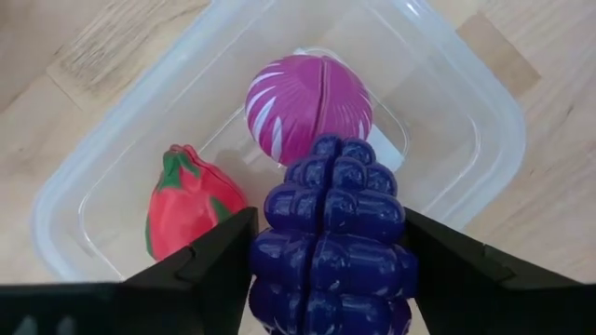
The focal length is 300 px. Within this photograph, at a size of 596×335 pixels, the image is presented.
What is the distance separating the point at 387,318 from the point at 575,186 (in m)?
0.15

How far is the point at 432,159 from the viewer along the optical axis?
159 millimetres

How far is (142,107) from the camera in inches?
6.47

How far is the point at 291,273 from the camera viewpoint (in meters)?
0.07

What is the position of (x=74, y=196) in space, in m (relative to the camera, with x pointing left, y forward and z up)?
(0.128, 0.169, -0.015)

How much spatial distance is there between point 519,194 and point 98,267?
0.24m

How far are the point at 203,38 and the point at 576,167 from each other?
0.685ft

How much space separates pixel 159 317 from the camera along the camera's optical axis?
4.6cm

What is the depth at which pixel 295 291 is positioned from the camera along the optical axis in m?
0.07

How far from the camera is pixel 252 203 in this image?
16.5 cm

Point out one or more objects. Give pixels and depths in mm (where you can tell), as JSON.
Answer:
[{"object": "clear tupperware", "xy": [484, 93]}, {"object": "magenta ball", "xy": [307, 100], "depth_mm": 111}, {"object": "red strawberry", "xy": [191, 199], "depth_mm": 123}]

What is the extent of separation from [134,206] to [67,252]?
0.162 ft

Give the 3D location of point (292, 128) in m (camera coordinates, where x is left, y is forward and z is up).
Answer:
(0.003, 0.113, 0.015)

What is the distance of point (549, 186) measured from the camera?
15.8 cm

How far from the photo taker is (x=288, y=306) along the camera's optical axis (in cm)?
7.2
